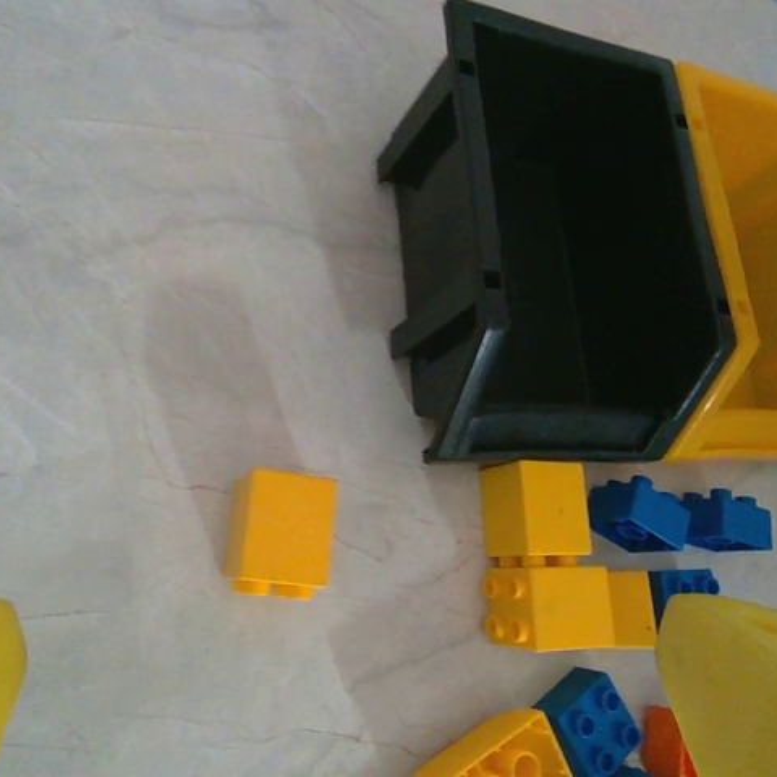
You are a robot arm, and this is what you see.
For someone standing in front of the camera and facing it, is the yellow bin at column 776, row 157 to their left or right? left
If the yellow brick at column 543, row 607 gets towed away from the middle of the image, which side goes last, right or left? left
